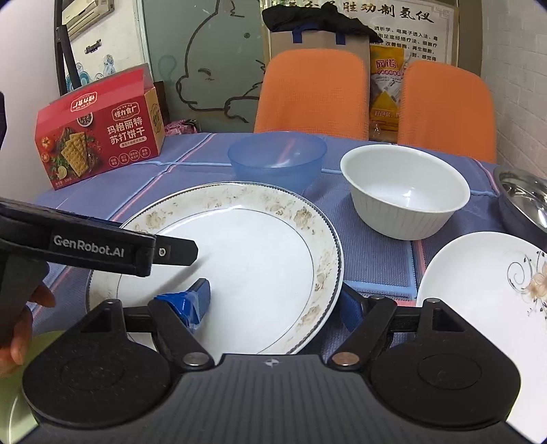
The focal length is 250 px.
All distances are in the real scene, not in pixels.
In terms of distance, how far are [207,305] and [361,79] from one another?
74.1cm

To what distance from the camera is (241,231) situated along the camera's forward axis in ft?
0.608

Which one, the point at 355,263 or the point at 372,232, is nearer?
the point at 355,263

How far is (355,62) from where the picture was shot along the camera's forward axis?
622 mm

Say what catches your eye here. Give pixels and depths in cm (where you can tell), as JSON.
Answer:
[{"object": "white bowl", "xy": [405, 190], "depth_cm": 22.8}, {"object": "red cracker box", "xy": [99, 137], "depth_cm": 32.2}, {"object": "translucent blue bowl", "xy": [277, 162]}, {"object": "small flower-patterned plate", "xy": [485, 290], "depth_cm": 13.4}]

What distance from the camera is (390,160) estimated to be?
0.229 metres

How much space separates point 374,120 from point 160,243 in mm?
1071

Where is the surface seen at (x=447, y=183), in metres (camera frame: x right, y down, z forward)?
(0.157, -0.036, 0.190)

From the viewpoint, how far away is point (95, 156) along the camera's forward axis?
33.6 centimetres

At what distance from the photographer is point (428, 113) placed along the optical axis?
0.629 meters

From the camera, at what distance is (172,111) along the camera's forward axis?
4.835ft

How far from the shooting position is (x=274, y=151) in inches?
11.33

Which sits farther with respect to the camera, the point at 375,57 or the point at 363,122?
the point at 375,57

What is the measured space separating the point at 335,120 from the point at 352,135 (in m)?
0.067

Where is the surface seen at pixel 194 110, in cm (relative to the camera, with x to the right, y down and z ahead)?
(-50.4, -70.9, 143.7)

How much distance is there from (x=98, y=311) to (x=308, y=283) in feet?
0.361

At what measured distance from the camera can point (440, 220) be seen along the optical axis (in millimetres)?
154

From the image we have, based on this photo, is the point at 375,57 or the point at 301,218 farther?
the point at 375,57
